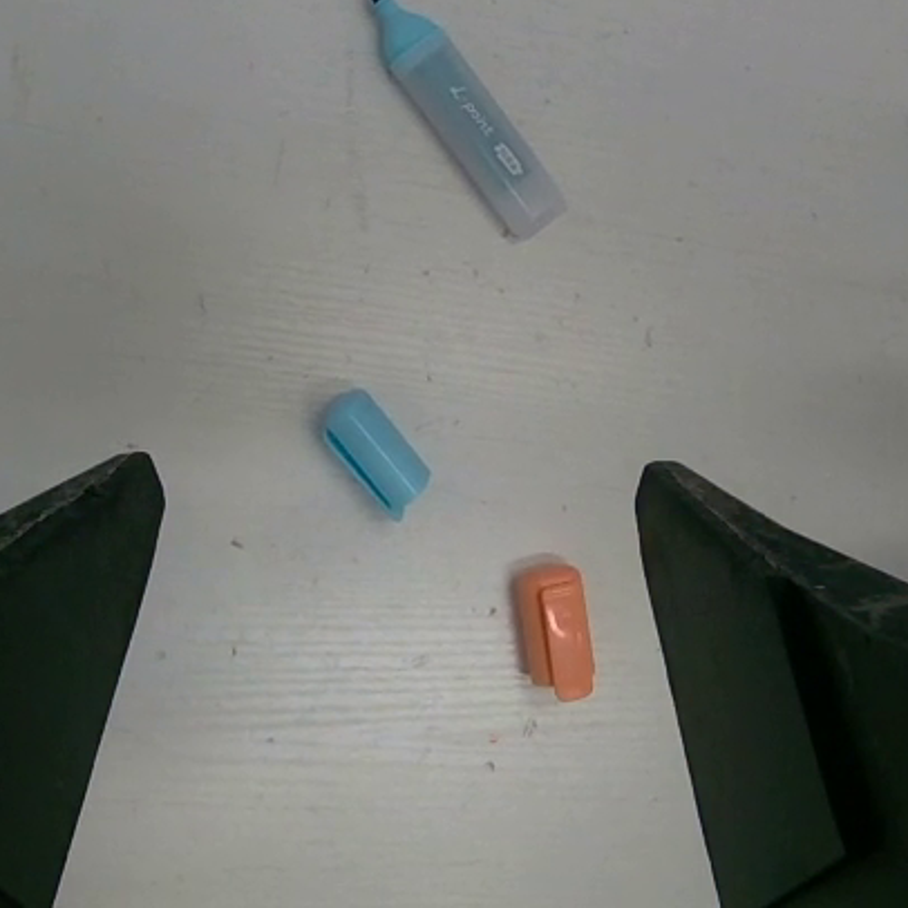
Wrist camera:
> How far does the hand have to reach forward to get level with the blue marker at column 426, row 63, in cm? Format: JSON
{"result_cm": 19.9}
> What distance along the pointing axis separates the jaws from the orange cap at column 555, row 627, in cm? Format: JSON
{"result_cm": 4.7}
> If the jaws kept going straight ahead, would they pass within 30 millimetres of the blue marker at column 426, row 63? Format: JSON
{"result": false}
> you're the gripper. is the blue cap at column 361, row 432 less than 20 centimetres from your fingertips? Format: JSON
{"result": true}
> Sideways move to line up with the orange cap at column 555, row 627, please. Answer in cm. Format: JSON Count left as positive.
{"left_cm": -5.1}
